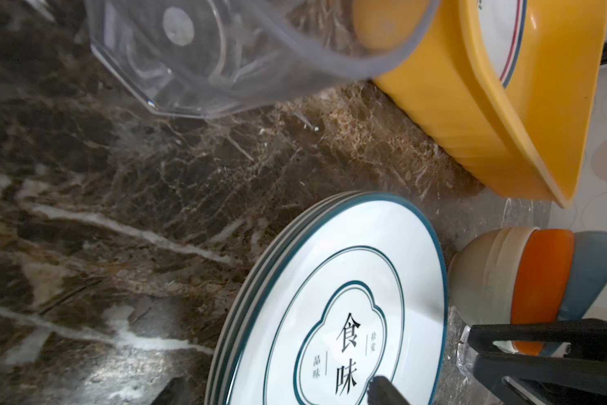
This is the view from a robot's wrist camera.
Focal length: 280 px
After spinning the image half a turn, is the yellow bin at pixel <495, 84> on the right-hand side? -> no
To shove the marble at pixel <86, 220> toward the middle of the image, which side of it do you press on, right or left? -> left
